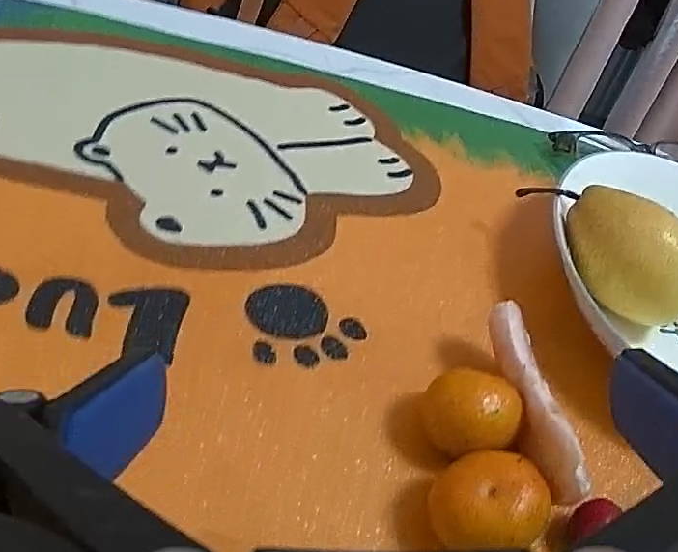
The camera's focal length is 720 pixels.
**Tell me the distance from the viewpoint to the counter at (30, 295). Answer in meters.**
The camera is 0.288 m from the counter at (30, 295).

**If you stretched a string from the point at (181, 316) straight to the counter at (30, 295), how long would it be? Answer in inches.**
My estimate is 2.6 in.

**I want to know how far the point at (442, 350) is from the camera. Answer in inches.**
Depth: 13.0 in.

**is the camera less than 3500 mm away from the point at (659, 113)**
yes

